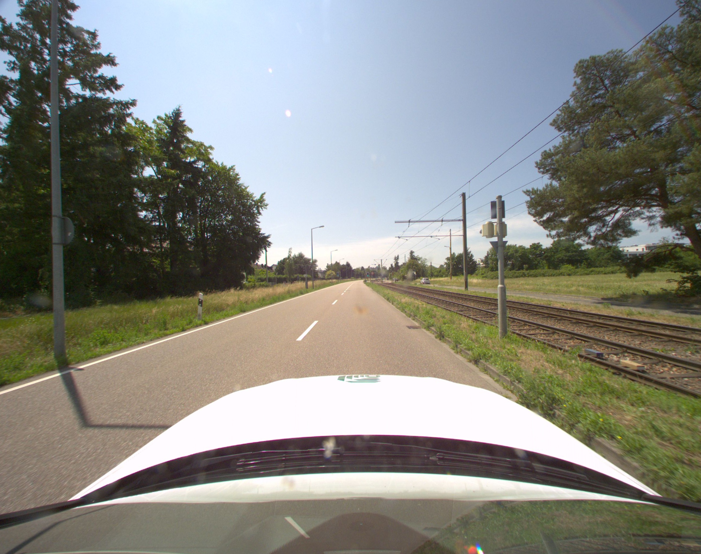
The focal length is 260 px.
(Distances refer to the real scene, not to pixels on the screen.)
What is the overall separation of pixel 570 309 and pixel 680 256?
1249 cm

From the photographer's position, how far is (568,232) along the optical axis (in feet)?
60.9

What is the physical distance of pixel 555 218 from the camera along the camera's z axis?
53.9ft

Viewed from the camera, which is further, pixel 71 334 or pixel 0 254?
pixel 0 254

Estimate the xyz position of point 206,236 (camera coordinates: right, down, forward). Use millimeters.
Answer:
(-18987, -4905, 33447)

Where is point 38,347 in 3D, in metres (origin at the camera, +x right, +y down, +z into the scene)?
(-6.94, 1.56, 5.74)

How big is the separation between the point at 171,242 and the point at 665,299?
4264cm

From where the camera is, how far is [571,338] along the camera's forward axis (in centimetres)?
759

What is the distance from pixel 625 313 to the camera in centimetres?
1061

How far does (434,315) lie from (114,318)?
9958mm

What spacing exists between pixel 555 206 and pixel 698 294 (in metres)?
8.94

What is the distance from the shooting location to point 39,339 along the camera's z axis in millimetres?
6068

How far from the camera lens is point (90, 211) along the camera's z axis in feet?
54.8

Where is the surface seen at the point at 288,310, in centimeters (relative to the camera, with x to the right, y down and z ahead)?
(-331, 171, 1302)

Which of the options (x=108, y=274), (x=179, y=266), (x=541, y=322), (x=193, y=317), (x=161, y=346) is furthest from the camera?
(x=179, y=266)

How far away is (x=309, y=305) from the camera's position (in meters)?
15.5

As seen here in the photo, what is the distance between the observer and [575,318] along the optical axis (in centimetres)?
1007

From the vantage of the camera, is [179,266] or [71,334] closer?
[71,334]

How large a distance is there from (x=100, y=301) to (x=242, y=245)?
16.0 metres

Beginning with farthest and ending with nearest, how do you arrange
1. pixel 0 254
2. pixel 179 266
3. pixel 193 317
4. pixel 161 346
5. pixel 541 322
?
1. pixel 179 266
2. pixel 0 254
3. pixel 541 322
4. pixel 193 317
5. pixel 161 346

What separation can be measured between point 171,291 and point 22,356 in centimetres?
2556

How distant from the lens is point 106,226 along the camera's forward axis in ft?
61.2

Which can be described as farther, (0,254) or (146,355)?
(0,254)
